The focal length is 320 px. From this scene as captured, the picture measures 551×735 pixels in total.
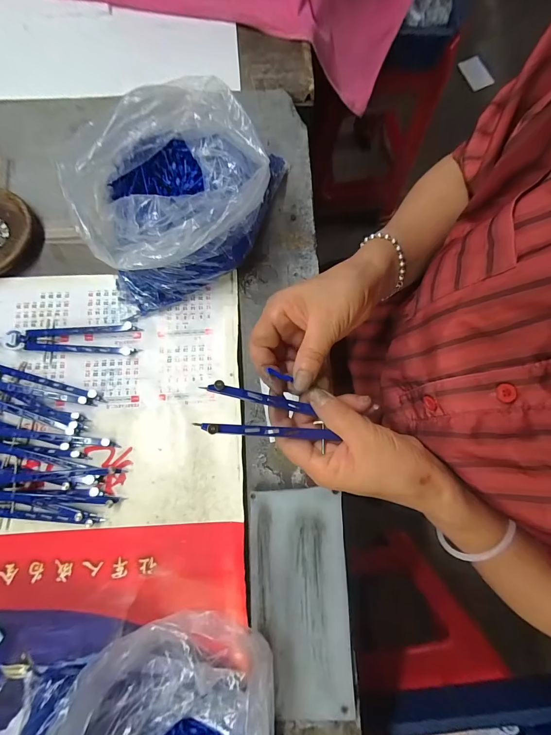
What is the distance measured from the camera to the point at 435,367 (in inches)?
9.72

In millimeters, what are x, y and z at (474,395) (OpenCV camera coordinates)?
(141, 20, 224)

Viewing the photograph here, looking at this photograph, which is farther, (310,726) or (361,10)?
(361,10)

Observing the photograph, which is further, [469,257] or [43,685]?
[43,685]

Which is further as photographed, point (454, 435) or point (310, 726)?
point (310, 726)

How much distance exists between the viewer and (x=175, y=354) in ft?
1.164

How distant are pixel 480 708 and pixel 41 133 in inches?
35.96

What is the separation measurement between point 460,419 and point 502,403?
2.8cm

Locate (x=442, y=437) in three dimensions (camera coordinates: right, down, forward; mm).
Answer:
(125, 52, 237)

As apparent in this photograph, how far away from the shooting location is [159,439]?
1.111 feet

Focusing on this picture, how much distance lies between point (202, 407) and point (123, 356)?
10.7 centimetres

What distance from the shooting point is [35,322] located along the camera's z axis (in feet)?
1.189

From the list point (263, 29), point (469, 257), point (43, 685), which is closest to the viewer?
point (469, 257)

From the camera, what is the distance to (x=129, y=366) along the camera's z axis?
353 millimetres

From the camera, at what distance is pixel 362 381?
40.1 centimetres

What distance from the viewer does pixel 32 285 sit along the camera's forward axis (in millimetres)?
367

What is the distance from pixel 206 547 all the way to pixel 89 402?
196 mm

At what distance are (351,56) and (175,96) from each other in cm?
38.4

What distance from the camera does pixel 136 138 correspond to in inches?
13.25

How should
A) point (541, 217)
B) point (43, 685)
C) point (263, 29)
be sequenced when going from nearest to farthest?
point (541, 217) → point (43, 685) → point (263, 29)

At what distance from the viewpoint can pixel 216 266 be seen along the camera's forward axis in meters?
0.334

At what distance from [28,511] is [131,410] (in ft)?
0.451

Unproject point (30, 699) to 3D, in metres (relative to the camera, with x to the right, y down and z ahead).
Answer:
(-0.222, 0.301, 0.288)
